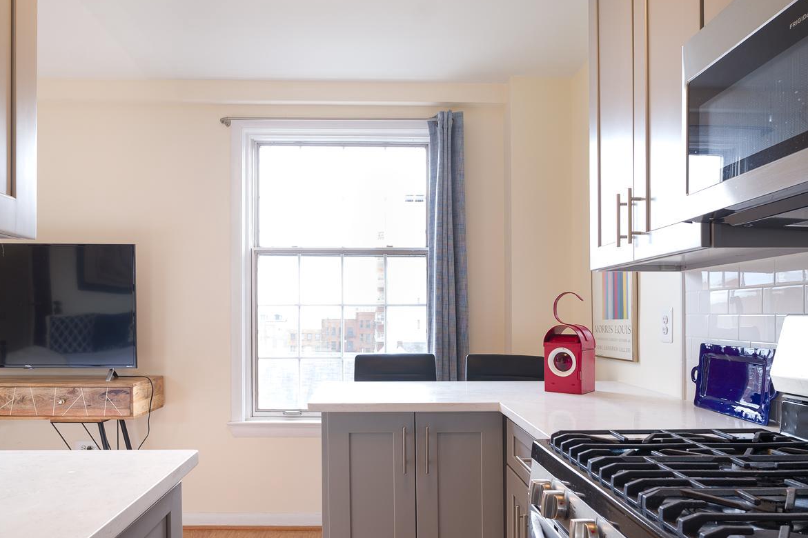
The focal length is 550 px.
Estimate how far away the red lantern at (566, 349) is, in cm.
211.0
